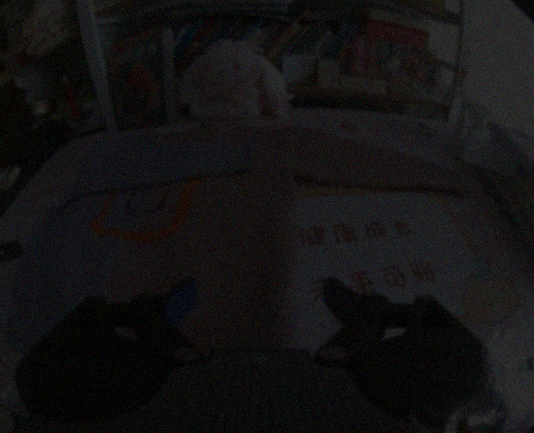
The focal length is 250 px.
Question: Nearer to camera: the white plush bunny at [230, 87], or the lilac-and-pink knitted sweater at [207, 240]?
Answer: I'd say the lilac-and-pink knitted sweater.

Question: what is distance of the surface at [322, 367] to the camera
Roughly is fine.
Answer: Estimated at 51 mm.

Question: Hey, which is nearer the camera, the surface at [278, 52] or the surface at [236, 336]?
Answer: The surface at [236, 336] is closer.

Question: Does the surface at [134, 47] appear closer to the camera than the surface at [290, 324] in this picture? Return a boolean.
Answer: false

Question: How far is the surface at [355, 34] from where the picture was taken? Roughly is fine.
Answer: Somewhere near 461 mm.

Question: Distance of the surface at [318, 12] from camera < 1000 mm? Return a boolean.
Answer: true

